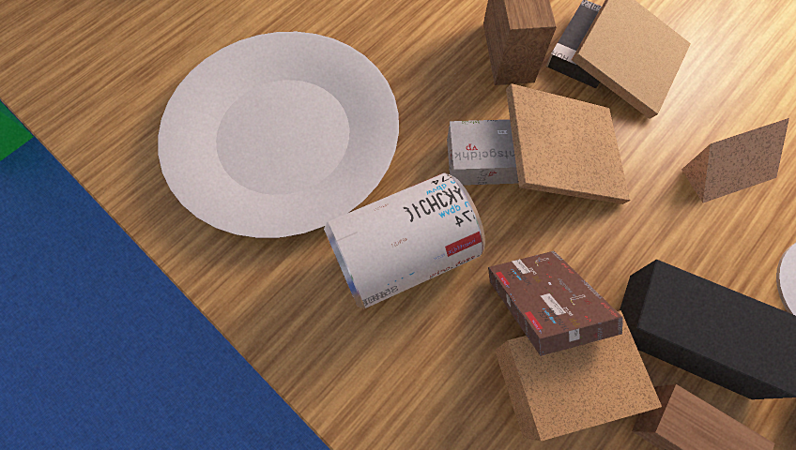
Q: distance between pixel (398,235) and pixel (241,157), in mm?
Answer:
194
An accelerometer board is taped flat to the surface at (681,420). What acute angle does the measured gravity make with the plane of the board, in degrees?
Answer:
90
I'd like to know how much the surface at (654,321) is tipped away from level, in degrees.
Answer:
0
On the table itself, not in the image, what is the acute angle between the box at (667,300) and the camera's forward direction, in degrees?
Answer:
64
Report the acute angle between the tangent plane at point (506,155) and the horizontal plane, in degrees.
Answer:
0
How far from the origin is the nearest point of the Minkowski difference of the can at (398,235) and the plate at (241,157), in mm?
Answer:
12
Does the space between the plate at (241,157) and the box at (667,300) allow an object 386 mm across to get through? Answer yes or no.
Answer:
No
